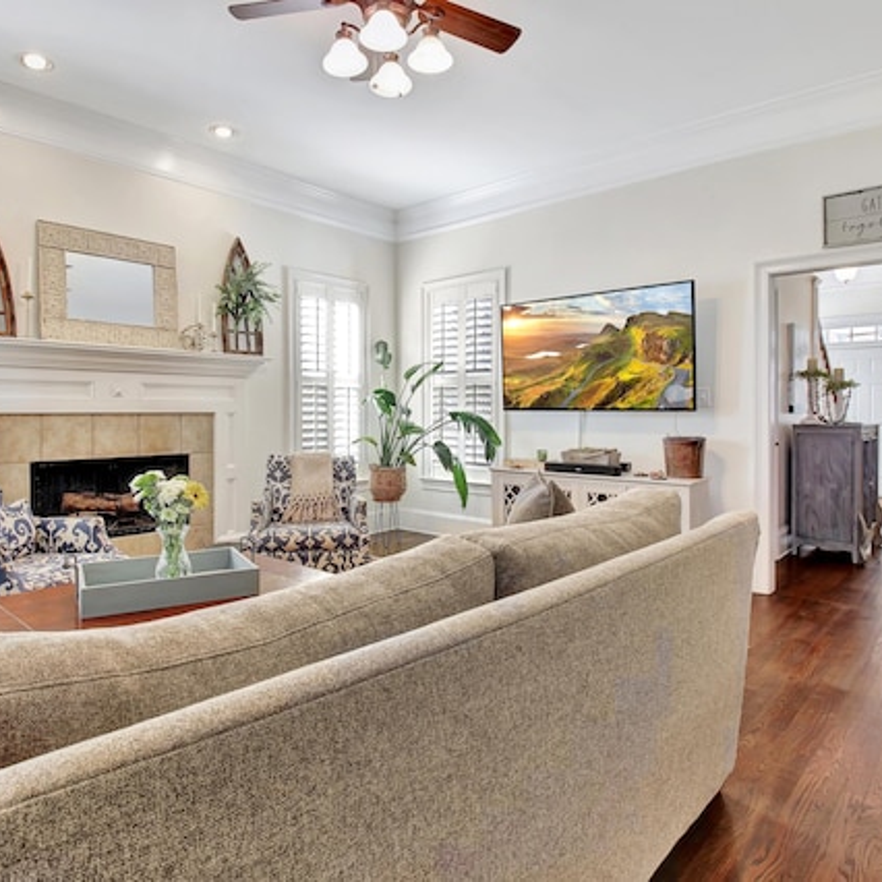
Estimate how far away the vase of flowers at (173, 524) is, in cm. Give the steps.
Edges: (152, 469), (183, 577)
Physical size ≈ 39.1 cm
Apparent size = √((183 − 152)² + (577 − 469)²) = 112 px
Focal length ≈ 680 px
Distance = focal length × physical size ÷ apparent size = 680 × 39.1 ÷ 112 = 237.4 cm
